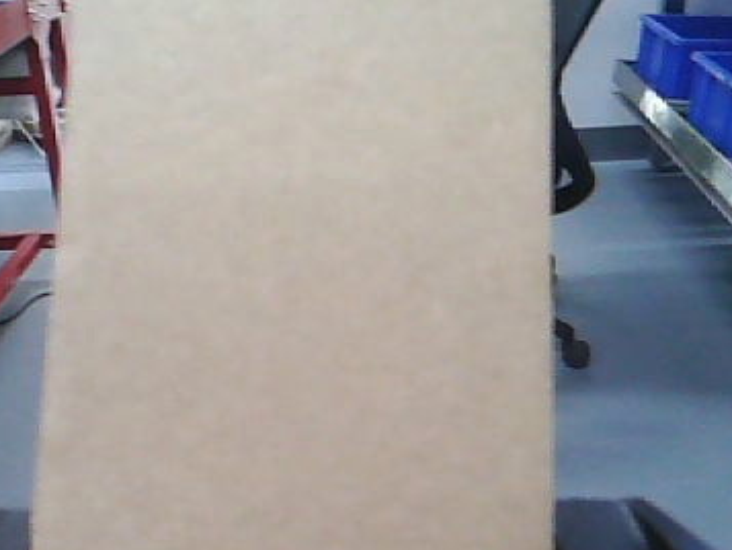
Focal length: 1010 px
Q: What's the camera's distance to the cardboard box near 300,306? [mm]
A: 89 millimetres.
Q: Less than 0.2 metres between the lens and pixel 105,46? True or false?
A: True.
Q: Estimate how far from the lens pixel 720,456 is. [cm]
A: 187.1 centimetres.
